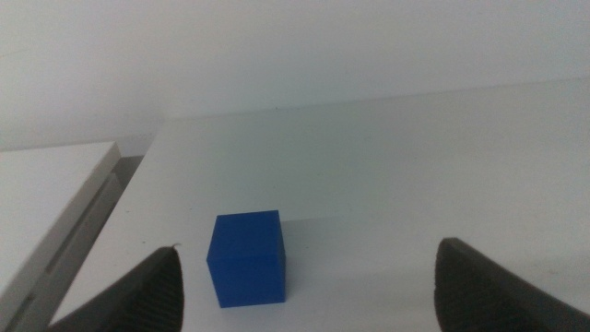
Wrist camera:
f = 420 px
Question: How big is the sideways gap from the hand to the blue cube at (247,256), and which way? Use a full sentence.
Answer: For the fingers to line up with the blue cube at (247,256), the hand should shift 3.6 cm left.

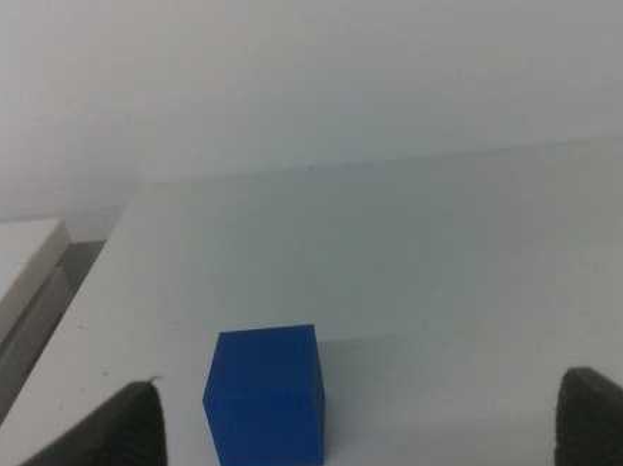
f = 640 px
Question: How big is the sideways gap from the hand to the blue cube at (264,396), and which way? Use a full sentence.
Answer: For the fingers to line up with the blue cube at (264,396), the hand should shift 3.7 cm left.

